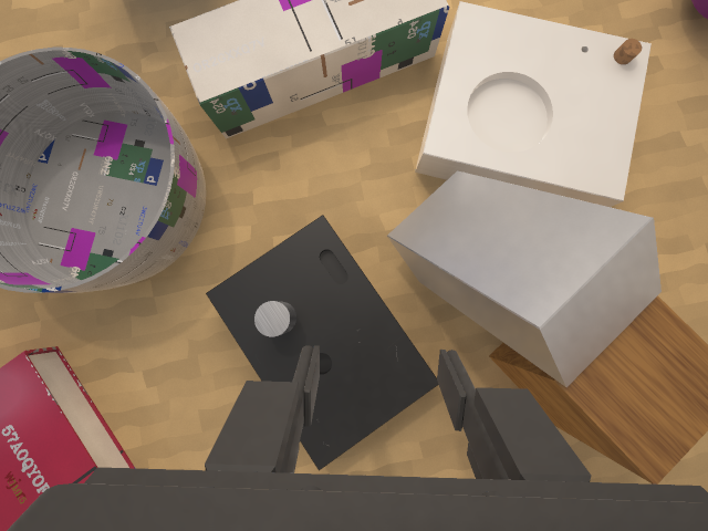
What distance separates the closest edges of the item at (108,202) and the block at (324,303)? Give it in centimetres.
approximately 3.2 centimeters
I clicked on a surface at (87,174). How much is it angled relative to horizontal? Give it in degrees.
approximately 0 degrees
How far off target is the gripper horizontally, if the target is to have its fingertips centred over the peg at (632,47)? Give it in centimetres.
approximately 22.6 centimeters
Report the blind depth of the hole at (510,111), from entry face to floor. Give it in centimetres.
approximately 0.6 centimeters
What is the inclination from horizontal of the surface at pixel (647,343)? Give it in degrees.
approximately 0 degrees
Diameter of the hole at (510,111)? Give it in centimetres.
approximately 5.0 centimeters
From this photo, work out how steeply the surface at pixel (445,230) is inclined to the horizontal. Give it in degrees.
approximately 51 degrees
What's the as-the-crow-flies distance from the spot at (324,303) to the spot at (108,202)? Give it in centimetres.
approximately 15.7 centimeters
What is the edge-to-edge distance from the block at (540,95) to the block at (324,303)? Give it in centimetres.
approximately 6.8 centimeters
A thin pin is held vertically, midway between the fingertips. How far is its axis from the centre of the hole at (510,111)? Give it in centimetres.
approximately 15.8 centimeters
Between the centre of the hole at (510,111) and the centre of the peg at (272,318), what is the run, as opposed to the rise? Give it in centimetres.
approximately 18.0 centimeters
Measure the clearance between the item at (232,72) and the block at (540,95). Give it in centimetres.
approximately 0.6 centimeters
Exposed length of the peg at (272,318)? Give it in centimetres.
approximately 2.1 centimeters
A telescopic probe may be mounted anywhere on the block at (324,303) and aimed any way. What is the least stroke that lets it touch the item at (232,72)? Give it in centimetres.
approximately 7.9 centimeters
